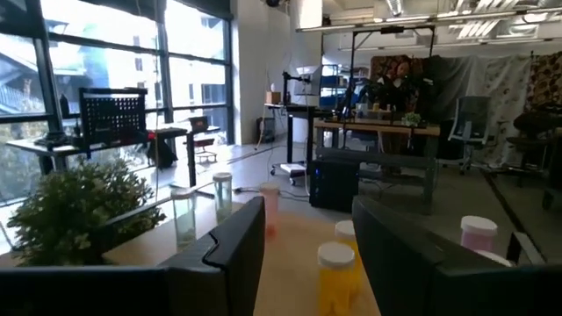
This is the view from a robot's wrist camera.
Q1. So is the pink bottle at pixel column 479, row 227 left of the fingers, or right of them? Answer in JSON.
A1. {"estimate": "right"}

Q2. So is the white cap at pixel column 336, row 254 left of the fingers, or right of them? Answer in JSON.
A2. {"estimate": "right"}

Q3. How far to go forward till I'm level with the white cap at pixel column 336, row 254? (Unit: cm) Answer in JSON.
A3. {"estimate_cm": 7}

Q4. camera image wise should i go up or down to be aiming at the pink bottle at pixel column 479, row 227
Answer in JSON.
A4. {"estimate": "down"}

